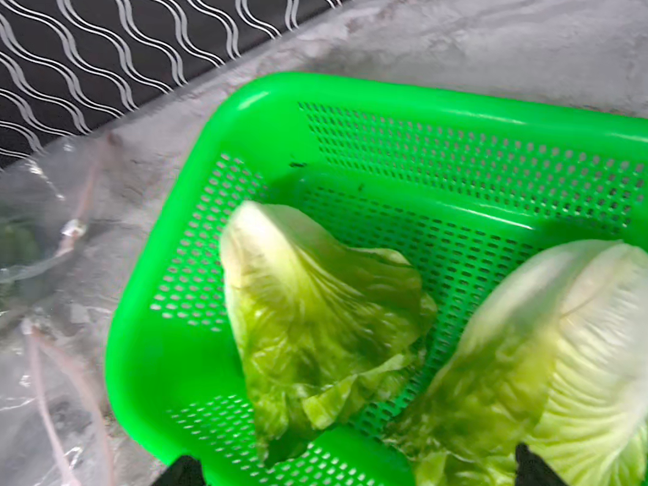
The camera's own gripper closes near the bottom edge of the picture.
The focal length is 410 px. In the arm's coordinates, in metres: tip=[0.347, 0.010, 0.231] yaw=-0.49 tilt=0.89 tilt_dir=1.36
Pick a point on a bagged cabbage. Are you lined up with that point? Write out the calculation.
Bagged cabbage: pixel (555, 377)
Where the gripper would land, going straight down: (440, 450)
Offset right in the picture ≈ 0.057 m
Offset up in the picture ≈ 0.031 m
Picture right, in the arm's axes = (cos(yaw), sin(yaw)) = (cos(-0.49), sin(-0.49)) = (0.882, -0.471)
Picture up, in the arm's axes = (-sin(yaw), cos(yaw)) = (0.471, 0.882)
Move = offset right × picture right + offset up × picture up = 0.057 × (0.882, -0.471) + 0.031 × (0.471, 0.882) = (0.065, 0.000) m
Goal = tip + move = (0.347, 0.010) + (0.065, 0.000) = (0.412, 0.010) m
Length of the move = √(0.065² + 0.000²) = 0.065 m
Lined up (within 0.02 m)? 0.065 ≥ 0.02, so no
